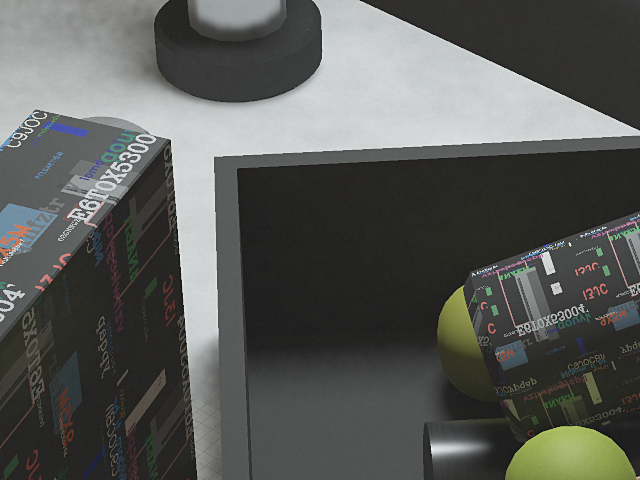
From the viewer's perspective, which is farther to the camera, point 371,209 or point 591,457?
point 371,209

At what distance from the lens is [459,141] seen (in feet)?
4.46

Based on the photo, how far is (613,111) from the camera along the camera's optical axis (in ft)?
4.93

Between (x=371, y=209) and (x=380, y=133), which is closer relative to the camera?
(x=371, y=209)

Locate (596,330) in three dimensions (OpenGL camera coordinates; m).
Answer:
(0.125, -0.041, -0.962)

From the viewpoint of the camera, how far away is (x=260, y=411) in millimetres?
1152

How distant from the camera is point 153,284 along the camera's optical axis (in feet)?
2.79

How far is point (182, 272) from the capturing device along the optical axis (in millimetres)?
1258

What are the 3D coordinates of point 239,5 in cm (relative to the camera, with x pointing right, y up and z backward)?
(-5.2, 15.2, -138.2)

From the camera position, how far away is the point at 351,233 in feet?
3.81

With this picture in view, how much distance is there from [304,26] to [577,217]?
1.042ft

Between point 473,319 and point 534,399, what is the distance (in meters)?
0.05

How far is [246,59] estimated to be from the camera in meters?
1.38

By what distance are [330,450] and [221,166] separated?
162 millimetres

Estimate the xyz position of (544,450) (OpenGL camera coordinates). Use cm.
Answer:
(9.9, -9.3, -93.8)

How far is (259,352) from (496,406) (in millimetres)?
138

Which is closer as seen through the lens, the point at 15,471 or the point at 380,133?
the point at 15,471

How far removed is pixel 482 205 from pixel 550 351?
0.671 ft

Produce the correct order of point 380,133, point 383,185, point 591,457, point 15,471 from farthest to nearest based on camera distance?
1. point 380,133
2. point 383,185
3. point 591,457
4. point 15,471

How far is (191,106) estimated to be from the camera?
55.16 inches

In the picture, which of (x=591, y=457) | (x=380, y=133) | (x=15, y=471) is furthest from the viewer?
(x=380, y=133)

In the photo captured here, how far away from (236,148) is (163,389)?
0.49 meters

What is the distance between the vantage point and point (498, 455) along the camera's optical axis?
1022mm
